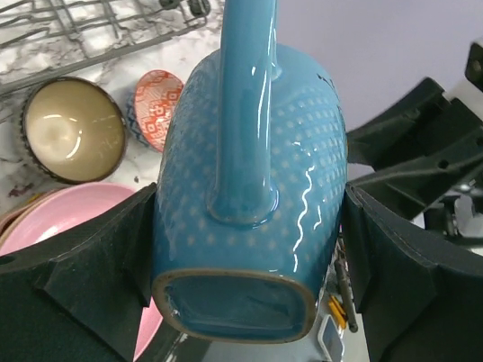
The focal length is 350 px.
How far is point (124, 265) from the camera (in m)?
0.101
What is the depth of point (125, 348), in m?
0.102
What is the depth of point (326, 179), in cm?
11.6
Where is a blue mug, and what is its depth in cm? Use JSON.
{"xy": [253, 176], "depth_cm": 9.6}
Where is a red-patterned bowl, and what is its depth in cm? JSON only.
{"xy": [153, 101], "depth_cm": 51.4}
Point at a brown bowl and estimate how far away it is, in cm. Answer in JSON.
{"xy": [71, 122], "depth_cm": 40.0}
